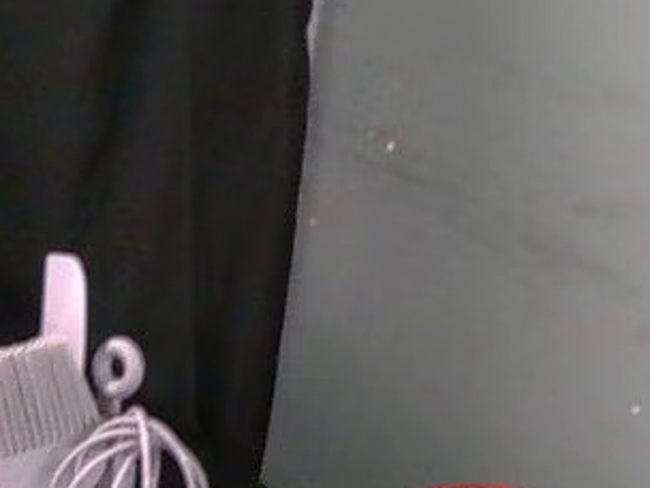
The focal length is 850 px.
greater camera distance (point 315,257, point 33,97) ... point 315,257
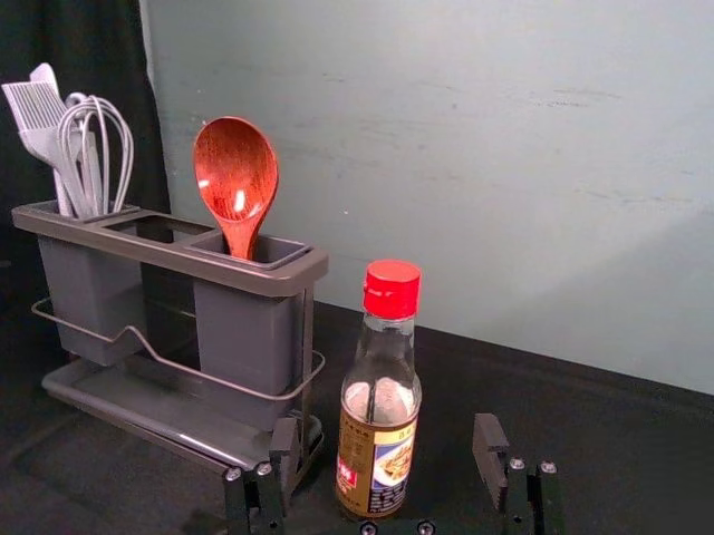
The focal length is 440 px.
greater camera distance (the red-capped bottle at 379,414, point 677,514) ... point 677,514
